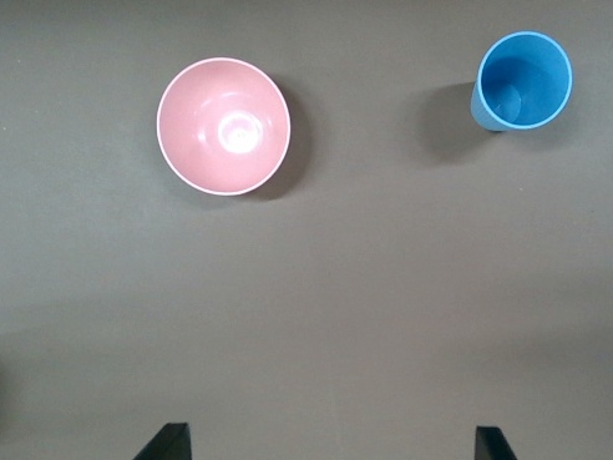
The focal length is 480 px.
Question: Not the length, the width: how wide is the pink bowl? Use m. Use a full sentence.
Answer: The breadth of the pink bowl is about 0.133 meters.

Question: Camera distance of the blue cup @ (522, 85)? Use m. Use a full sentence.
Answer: Measured from the camera, the blue cup @ (522, 85) is 0.501 meters away.

